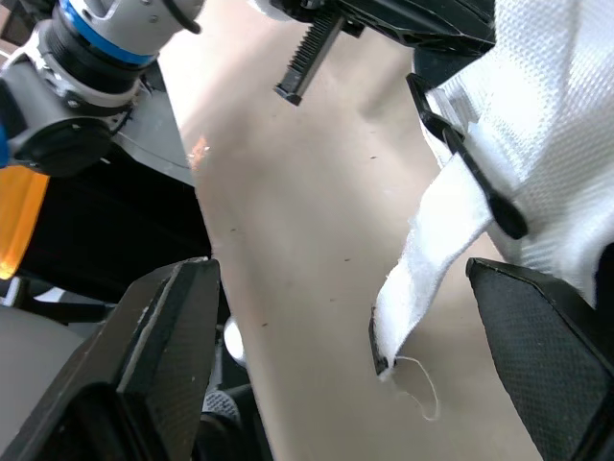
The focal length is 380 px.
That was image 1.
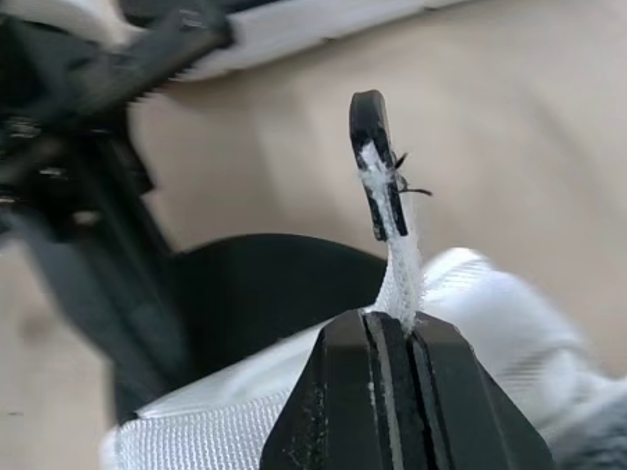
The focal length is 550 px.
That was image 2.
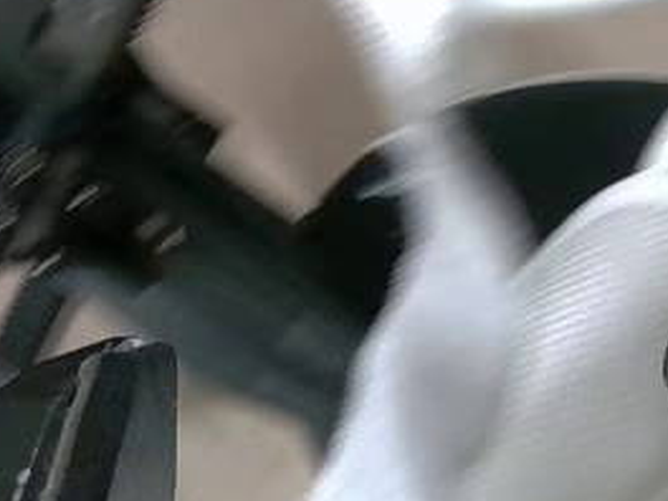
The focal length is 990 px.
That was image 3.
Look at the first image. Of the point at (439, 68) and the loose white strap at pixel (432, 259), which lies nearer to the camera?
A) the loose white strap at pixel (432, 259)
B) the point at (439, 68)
A)
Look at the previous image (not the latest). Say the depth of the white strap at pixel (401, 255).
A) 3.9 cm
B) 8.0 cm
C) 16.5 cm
B)
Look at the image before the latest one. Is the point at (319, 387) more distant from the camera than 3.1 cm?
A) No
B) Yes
B)
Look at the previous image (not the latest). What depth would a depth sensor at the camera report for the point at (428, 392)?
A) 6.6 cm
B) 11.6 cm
A)
